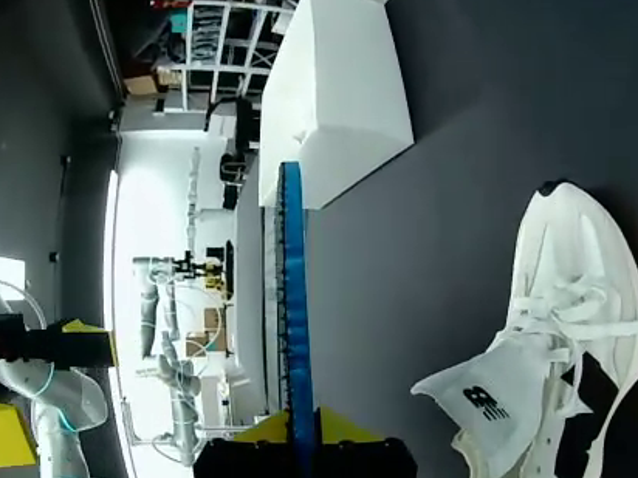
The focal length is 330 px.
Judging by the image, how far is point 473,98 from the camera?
0.312m

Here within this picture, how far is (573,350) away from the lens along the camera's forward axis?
0.133m

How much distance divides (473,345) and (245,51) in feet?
14.951

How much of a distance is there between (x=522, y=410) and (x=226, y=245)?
12.573 feet

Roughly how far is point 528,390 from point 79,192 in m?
5.450

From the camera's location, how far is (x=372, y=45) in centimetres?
42.7

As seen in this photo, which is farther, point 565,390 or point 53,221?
point 53,221

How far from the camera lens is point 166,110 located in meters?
4.417

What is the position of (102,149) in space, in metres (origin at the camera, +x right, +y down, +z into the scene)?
(-3.348, -1.562, 4.195)

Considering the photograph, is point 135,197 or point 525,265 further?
point 135,197

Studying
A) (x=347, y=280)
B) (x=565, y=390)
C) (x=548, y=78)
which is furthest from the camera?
(x=347, y=280)

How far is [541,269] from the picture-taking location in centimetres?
17.6

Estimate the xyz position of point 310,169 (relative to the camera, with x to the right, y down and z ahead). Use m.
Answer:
(-0.013, -0.111, 0.506)

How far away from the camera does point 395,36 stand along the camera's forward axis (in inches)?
17.72

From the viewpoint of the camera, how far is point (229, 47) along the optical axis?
3688mm

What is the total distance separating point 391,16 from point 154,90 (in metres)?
4.899

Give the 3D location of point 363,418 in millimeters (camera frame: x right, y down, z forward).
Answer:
(82, 315, 509)

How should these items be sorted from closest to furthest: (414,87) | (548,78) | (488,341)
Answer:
(548,78)
(488,341)
(414,87)

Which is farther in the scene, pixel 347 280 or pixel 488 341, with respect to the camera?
pixel 347 280

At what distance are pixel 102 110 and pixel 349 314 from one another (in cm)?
528.2

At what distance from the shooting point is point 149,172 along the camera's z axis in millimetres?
4457

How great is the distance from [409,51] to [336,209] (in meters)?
0.347

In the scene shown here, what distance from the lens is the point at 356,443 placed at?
0.078 meters
